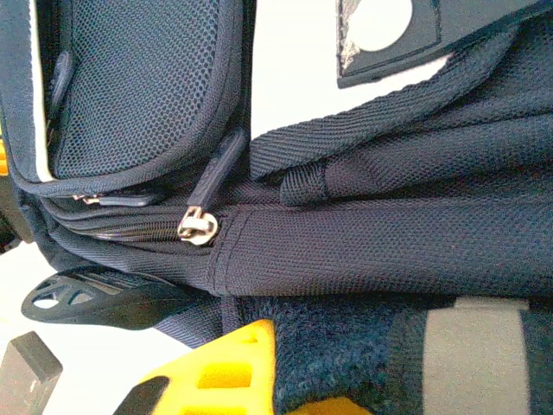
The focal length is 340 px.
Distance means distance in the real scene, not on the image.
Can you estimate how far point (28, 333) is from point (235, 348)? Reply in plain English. approx 46.6 cm
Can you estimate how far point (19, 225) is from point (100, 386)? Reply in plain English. approx 23.4 cm
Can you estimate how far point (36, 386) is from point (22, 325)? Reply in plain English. approx 7.5 cm
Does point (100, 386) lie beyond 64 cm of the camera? No.
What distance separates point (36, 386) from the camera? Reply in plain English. Maybe 40.6 cm.
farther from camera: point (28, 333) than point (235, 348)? Yes.
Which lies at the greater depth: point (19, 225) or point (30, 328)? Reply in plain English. My answer is point (30, 328).
